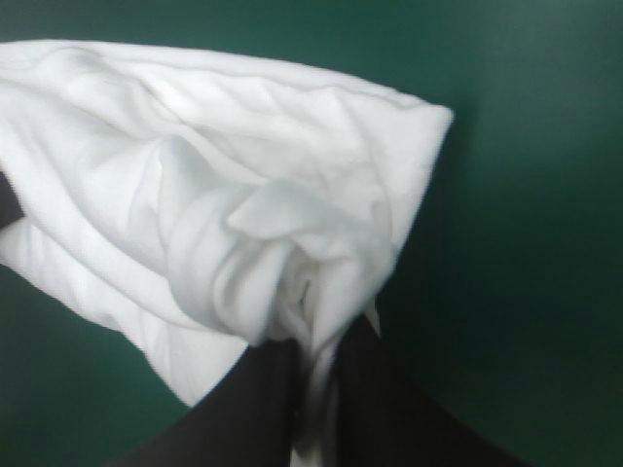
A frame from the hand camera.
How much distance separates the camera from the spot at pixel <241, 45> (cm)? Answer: 13.9 cm.
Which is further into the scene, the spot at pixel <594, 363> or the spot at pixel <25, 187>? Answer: The spot at pixel <25, 187>.
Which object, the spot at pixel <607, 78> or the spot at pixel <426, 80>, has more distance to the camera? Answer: The spot at pixel <426, 80>.
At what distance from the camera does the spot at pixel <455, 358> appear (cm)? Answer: 13.1 cm.
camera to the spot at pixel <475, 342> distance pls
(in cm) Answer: 12.6 cm.
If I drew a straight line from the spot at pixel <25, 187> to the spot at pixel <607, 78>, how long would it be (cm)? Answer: 17.6 cm.
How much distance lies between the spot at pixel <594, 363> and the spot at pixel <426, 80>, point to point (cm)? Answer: 7.5 cm.
